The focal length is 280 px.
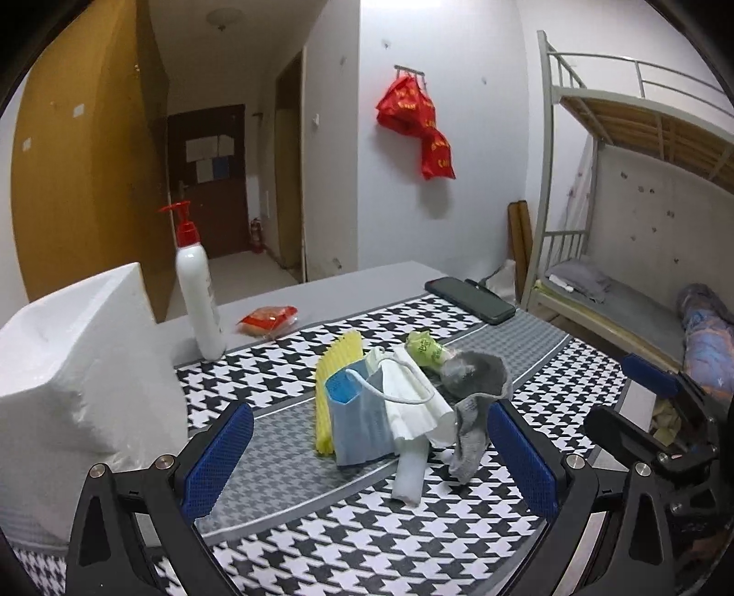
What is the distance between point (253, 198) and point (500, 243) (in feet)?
9.902

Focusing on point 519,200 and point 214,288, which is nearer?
point 519,200

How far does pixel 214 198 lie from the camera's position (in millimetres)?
2989

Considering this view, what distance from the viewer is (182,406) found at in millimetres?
230

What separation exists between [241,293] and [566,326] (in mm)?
2514

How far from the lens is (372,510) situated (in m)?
0.174

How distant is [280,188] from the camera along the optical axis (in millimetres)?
2430

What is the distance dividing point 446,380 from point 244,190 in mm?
3769

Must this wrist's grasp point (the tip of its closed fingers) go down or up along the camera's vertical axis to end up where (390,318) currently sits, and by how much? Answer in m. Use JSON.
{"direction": "up", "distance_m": 0.035}

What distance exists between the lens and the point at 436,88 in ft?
3.891

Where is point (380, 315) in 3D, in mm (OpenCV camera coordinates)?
(16, -6, 434)

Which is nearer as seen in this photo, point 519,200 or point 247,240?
point 519,200

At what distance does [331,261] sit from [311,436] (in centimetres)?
160.6

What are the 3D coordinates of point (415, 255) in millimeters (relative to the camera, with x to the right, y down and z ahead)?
(275, -378, 1631)

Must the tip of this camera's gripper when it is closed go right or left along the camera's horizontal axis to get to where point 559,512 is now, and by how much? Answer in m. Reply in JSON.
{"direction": "right", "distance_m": 0.048}

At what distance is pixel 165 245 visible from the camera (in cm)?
230.1

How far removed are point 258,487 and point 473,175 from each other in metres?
1.945

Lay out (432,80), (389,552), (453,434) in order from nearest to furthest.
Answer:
(389,552), (453,434), (432,80)

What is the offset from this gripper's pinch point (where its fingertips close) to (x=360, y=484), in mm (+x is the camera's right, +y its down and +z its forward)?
(-7, 95, 64)

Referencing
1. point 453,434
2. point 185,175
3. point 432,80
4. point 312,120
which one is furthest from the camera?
point 185,175

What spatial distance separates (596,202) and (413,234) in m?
1.481

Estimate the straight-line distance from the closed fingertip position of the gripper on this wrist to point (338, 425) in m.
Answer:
0.054

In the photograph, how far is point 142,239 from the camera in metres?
1.499

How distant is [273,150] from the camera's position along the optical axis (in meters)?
2.351

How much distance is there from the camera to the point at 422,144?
1.314 metres

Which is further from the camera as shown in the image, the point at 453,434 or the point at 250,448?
the point at 250,448

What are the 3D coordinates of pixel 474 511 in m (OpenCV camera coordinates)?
(0.079, 0.145, 0.166)
